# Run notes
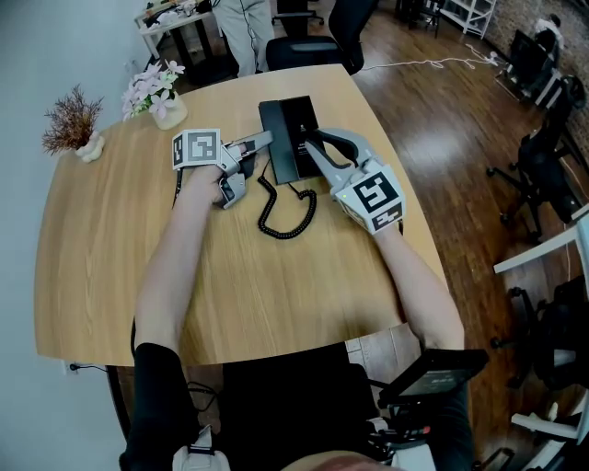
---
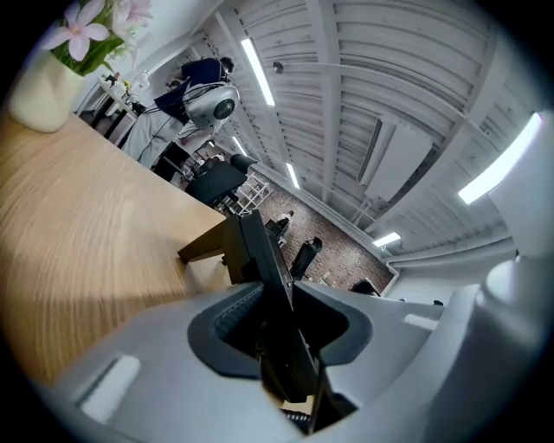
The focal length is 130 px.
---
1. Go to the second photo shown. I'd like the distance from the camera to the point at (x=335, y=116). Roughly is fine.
The z-distance from the camera to the point at (x=335, y=116) is 5 feet.
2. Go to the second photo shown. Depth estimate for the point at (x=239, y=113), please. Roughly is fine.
The distance from the camera to the point at (x=239, y=113) comes out to 11 feet.
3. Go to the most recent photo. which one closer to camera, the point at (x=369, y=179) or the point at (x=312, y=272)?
Looking at the point at (x=369, y=179) and the point at (x=312, y=272), the camera sits closer to the point at (x=369, y=179).
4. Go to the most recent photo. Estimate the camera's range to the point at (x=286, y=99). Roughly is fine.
The estimated depth of the point at (x=286, y=99) from the camera is 7 feet.
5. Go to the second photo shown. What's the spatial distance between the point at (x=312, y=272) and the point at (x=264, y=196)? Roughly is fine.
The point at (x=312, y=272) and the point at (x=264, y=196) sit about 11 feet from each other.
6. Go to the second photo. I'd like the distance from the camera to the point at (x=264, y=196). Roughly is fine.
The distance from the camera to the point at (x=264, y=196) is 16 feet.
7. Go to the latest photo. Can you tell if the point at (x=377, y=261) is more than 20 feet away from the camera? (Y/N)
N
